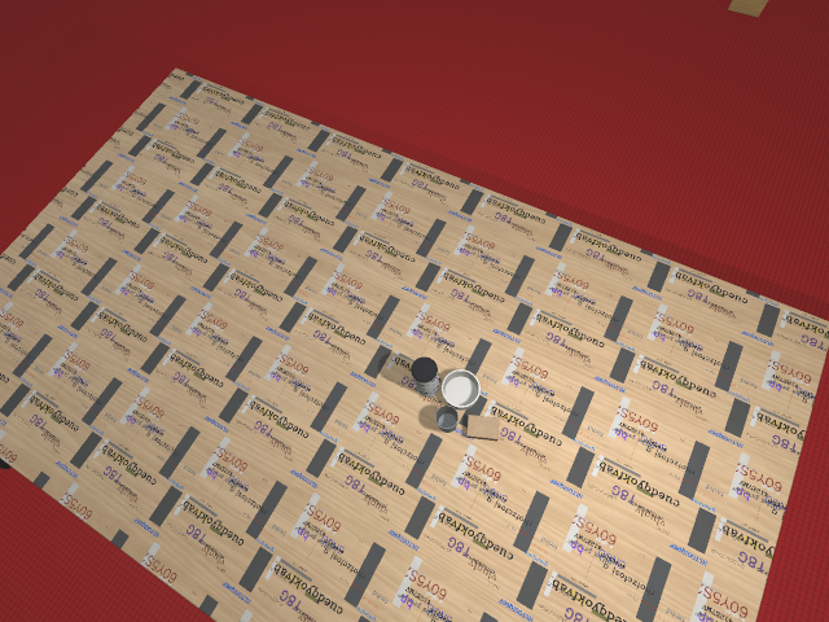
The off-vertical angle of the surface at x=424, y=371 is 90 degrees.
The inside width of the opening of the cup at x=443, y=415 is 5 cm.
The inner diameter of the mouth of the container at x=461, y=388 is 8 cm.
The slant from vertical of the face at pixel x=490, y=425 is 90 degrees.
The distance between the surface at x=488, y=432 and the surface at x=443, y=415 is 10 cm.
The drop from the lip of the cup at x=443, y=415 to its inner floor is 7 cm.
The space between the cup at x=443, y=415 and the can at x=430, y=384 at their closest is 4 cm.
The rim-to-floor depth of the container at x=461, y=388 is 4 cm.
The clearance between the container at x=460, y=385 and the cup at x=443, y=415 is 1 cm.
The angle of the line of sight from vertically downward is 23 degrees.
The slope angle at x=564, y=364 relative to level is 0 degrees.
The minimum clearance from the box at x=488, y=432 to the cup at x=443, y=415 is 2 cm.
